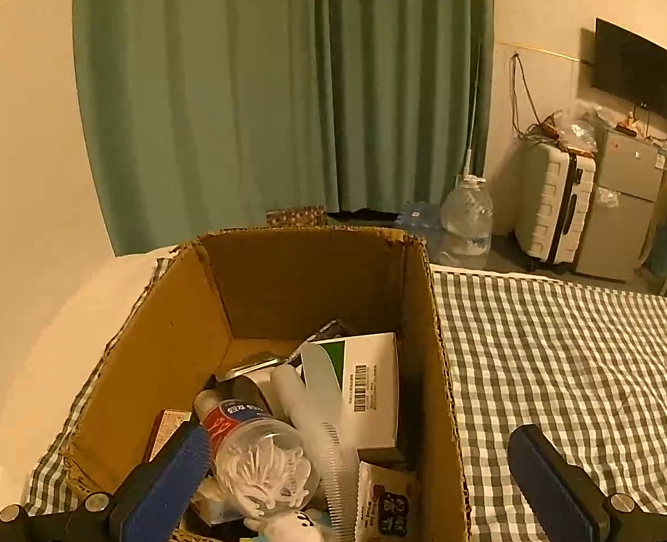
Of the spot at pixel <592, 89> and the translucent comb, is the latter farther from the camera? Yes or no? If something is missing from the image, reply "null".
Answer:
No.
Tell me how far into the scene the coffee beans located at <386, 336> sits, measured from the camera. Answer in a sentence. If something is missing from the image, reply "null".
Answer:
null
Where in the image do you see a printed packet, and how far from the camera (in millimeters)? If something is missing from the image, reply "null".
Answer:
<391, 511>, 168 millimeters
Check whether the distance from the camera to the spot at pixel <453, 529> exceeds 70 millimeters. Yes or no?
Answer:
Yes.
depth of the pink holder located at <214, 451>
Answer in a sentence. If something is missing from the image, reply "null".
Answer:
null
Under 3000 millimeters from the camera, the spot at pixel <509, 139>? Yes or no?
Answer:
Yes.
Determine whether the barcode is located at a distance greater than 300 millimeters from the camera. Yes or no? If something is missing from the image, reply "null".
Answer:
No.
